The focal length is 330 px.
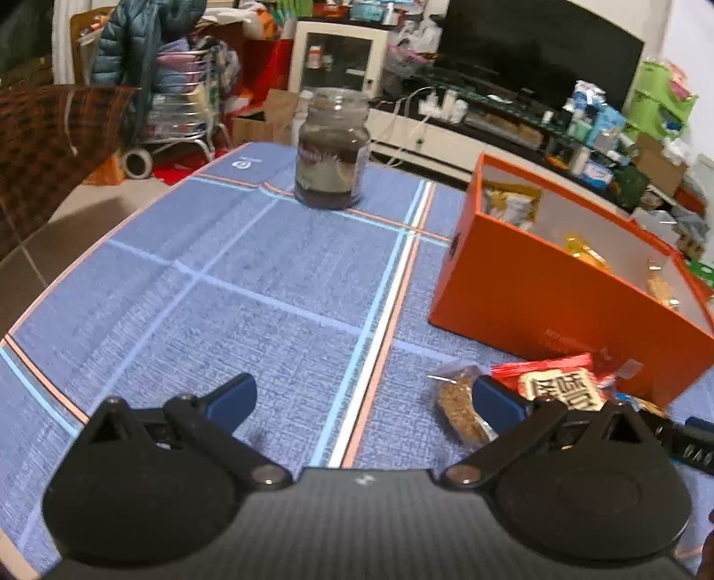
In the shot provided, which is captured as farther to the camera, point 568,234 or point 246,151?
point 246,151

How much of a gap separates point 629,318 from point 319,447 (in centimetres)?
23.2

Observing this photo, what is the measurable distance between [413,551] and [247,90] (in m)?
1.804

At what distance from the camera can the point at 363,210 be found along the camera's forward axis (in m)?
0.372

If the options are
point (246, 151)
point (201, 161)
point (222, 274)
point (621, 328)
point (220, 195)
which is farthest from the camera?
point (201, 161)

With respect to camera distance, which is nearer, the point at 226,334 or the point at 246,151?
the point at 226,334

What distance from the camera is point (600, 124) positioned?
108.4 centimetres

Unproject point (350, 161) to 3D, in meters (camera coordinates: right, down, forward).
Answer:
(-0.019, -0.141, 0.327)

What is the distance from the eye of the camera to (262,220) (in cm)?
32.6

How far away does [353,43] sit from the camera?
1254 millimetres

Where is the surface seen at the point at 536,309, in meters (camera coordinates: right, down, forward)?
(0.119, 0.009, 0.215)

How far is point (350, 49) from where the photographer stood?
1283mm

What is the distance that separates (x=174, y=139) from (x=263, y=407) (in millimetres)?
1281

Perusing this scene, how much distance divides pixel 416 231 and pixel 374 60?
53.61 inches

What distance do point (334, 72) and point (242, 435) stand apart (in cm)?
172.3

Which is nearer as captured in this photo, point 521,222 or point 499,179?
point 521,222

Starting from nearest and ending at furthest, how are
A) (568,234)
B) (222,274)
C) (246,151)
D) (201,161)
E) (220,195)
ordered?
(222,274)
(568,234)
(220,195)
(246,151)
(201,161)

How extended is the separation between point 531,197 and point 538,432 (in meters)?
0.241

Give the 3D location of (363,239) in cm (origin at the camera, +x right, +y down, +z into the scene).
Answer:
(-0.5, -5.7, 33.1)

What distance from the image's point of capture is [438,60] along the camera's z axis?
134.3 centimetres

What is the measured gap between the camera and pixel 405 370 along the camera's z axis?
227mm

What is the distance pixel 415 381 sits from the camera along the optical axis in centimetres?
22.1

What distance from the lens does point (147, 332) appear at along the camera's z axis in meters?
0.203
